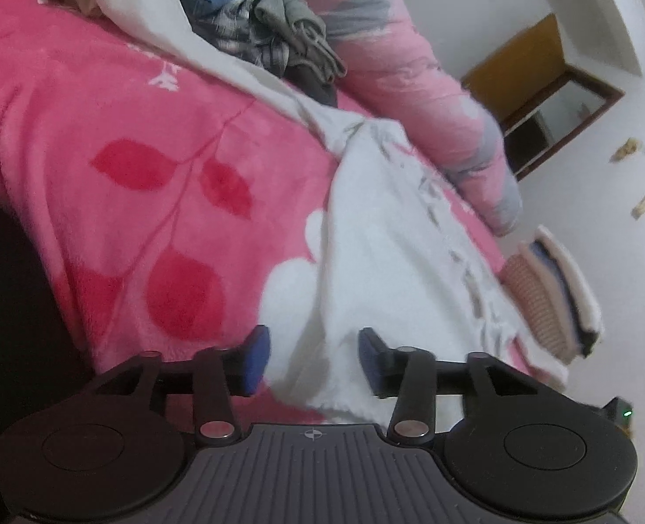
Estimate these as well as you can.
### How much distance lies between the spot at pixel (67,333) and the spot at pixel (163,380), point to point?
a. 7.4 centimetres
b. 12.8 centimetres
a

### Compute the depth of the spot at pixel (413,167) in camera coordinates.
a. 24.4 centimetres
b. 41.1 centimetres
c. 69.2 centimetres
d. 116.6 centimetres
c

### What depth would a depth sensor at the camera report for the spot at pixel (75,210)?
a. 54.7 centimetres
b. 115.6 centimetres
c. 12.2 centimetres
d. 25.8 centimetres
c

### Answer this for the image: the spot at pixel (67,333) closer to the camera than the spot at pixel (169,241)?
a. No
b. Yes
b

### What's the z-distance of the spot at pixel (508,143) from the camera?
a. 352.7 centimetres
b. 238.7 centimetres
b

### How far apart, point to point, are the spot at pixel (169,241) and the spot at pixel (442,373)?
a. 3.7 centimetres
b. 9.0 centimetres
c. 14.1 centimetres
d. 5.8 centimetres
c

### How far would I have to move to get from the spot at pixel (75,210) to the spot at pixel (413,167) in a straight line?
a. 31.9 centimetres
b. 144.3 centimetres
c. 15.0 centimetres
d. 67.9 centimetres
d

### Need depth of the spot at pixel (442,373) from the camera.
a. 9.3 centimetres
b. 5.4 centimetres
a

